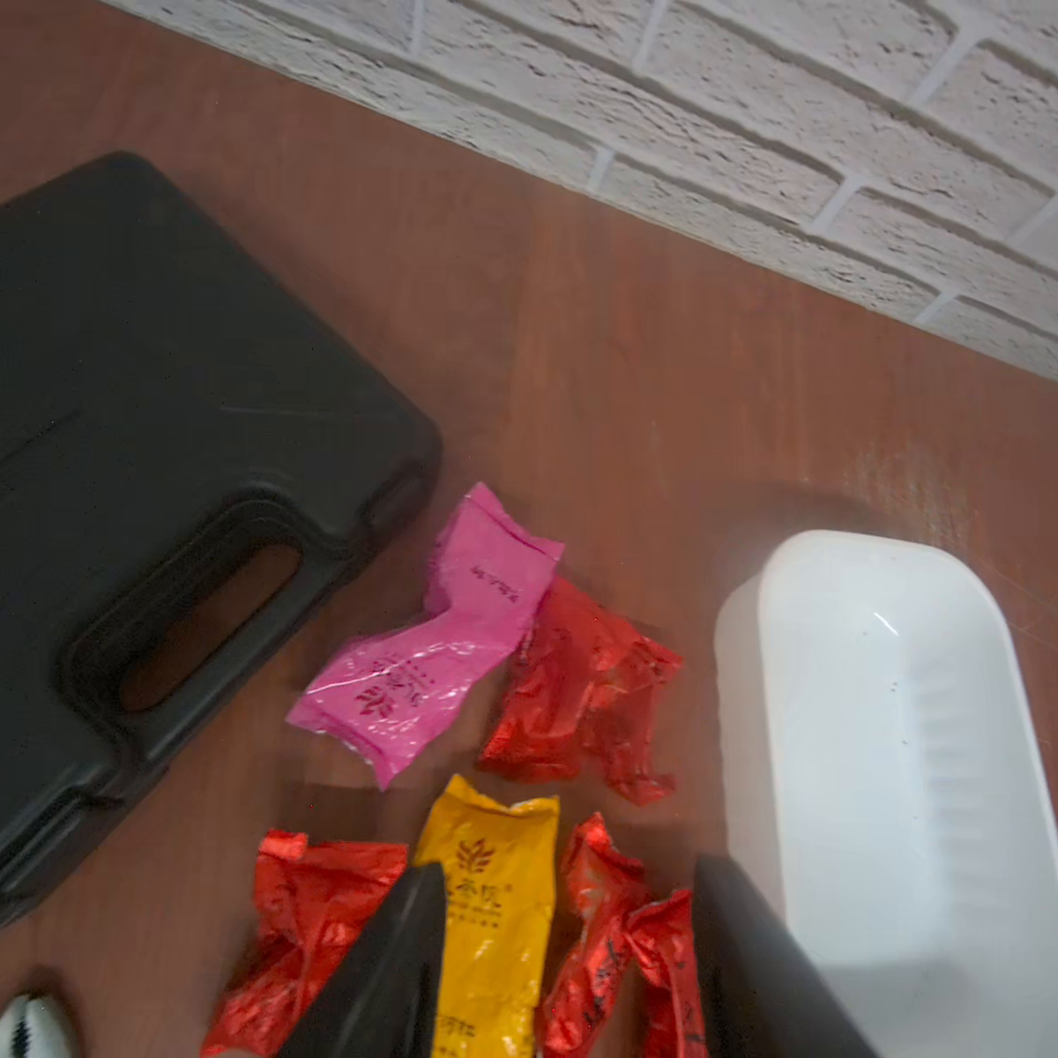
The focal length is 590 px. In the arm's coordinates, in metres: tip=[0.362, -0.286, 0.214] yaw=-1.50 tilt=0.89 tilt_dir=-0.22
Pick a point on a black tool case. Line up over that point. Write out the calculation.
Black tool case: pixel (55, 409)
Going straight down, the gripper lands at: (434, 822)
Offset right in the image ≈ -0.154 m
Offset up in the image ≈ 0.136 m
Image right, in the arm's axes = (cos(yaw), sin(yaw)) = (cos(-1.50), sin(-1.50)) = (0.071, -0.997)
Image up, in the arm's axes = (-sin(yaw), cos(yaw)) = (0.997, 0.071)
Move = offset right × image right + offset up × image up = -0.154 × (0.071, -0.997) + 0.136 × (0.997, 0.071) = (0.125, 0.163) m
Target = tip + move = (0.362, -0.286) + (0.125, 0.163) = (0.487, -0.123) m
Distance to move = √(0.125² + 0.163²) = 0.205 m
Lined up already (within 0.02 m)? 0.205 ≥ 0.02, so no
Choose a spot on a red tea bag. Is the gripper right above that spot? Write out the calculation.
Red tea bag: pixel (601, 875)
Going straight down, the gripper lands at: (434, 822)
Offset right in the image ≈ 0.071 m
Offset up in the image ≈ -0.021 m
Image right, in the arm's axes = (cos(yaw), sin(yaw)) = (cos(-1.50), sin(-1.50)) = (0.071, -0.997)
Image up, in the arm's axes = (-sin(yaw), cos(yaw)) = (0.997, 0.071)
Move = offset right × image right + offset up × image up = 0.071 × (0.071, -0.997) + (-0.021) × (0.997, 0.071) = (-0.016, -0.072) m
Target = tip + move = (0.362, -0.286) + (-0.016, -0.072) = (0.346, -0.358) m
Distance to move = √((-0.016)² + (-0.072)²) = 0.074 m
Lined up (within 0.02 m)? 0.074 ≥ 0.02, so no
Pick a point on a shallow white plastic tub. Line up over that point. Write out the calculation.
Shallow white plastic tub: pixel (883, 777)
Going straight down, the gripper lands at: (434, 822)
Offset right in the image ≈ 0.262 m
Offset up in the image ≈ 0.017 m
Image right, in the arm's axes = (cos(yaw), sin(yaw)) = (cos(-1.50), sin(-1.50)) = (0.071, -0.997)
Image up, in the arm's axes = (-sin(yaw), cos(yaw)) = (0.997, 0.071)
Move = offset right × image right + offset up × image up = 0.262 × (0.071, -0.997) + 0.017 × (0.997, 0.071) = (0.036, -0.260) m
Target = tip + move = (0.362, -0.286) + (0.036, -0.260) = (0.398, -0.546) m
Distance to move = √(0.036² + (-0.260)²) = 0.262 m
Lined up already (within 0.02 m)? 0.262 ≥ 0.02, so no
